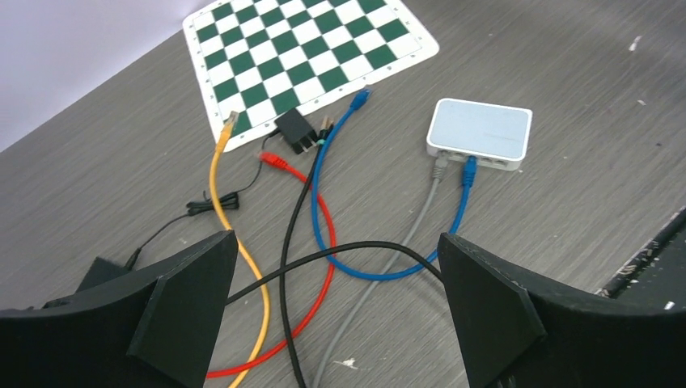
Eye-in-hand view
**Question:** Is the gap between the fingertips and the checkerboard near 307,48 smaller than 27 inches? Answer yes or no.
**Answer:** Yes

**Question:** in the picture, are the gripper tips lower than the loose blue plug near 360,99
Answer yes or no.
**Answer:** Yes.

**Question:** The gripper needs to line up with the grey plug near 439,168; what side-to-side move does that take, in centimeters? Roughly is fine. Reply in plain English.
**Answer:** The side-to-side move that centers the gripper on the grey plug near 439,168 is 11 centimeters to the right.

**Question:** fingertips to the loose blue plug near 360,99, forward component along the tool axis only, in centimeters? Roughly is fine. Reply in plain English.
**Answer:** Along the gripper's pointing direction, the loose blue plug near 360,99 lies ahead of the fingertips by 30 centimeters.

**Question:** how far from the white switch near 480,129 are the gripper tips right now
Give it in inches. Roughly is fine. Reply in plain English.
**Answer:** The separation between the fingertips and the white switch near 480,129 measures 12 inches.

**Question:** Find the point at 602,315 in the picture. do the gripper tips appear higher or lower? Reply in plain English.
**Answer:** The gripper tips are higher in the picture.

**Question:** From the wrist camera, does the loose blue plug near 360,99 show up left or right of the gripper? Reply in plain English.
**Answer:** Relative to my fingers, the loose blue plug near 360,99 is on my right.

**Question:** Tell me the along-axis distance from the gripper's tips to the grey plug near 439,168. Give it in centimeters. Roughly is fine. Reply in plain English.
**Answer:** Only counting the approach direction, the grey plug near 439,168 is forward of the fingertip plane by 19 centimeters.

